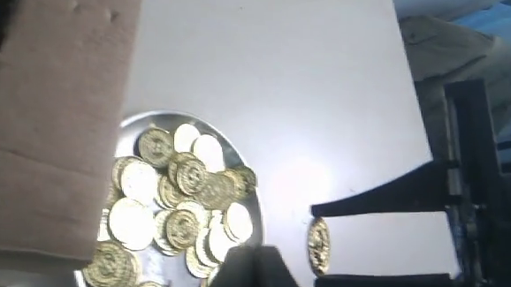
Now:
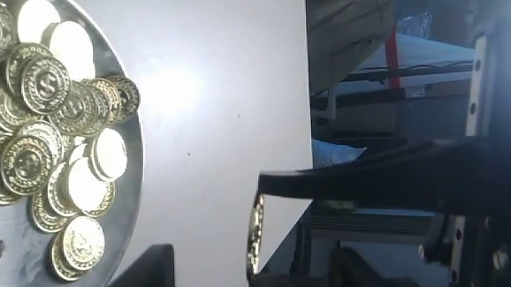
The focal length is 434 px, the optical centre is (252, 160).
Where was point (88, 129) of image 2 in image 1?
[222, 204]
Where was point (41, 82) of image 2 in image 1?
[190, 175]
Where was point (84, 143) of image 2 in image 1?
[221, 214]
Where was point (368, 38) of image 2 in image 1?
[501, 105]
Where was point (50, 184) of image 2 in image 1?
[199, 242]
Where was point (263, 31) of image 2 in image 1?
[368, 117]
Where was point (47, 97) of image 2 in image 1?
[194, 184]
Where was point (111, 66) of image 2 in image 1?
[234, 159]
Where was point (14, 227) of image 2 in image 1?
[177, 271]
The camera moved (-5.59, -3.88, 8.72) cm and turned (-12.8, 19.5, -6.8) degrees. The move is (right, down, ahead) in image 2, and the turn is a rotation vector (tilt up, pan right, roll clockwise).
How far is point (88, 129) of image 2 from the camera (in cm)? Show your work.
Same point in image 1: (222, 204)
Lens distortion: small
Without the rotation = (222, 204) rotated by (12.8, -19.5, 6.8) degrees = (63, 92)
Disparity in y = 92 - 129 = -37 px
Pixels from centre = 92 - 160 = -68 px
Depth = (focal length × move down - pixels from centre × move ahead) / disparity = (434 × (-3.88) - (-68) × 8.72) / (-37) = (-1683.92 - (-592.96)) / (-37) = -1090.96 / (-37) = 29.5 cm
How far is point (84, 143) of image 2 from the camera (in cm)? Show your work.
Same point in image 1: (221, 214)
Lens distortion: small
Without the rotation = (221, 214) rotated by (12.8, -19.5, 6.8) degrees = (62, 102)
Disparity in y = 102 - 143 = -41 px
Pixels from centre = 102 - 160 = -58 px
Depth = (focal length × move down - pixels from centre × move ahead) / disparity = (434 × (-3.88) - (-58) × 8.72) / (-41) = (-1683.92 - (-505.76)) / (-41) = -1178.16 / (-41) = 28.7 cm
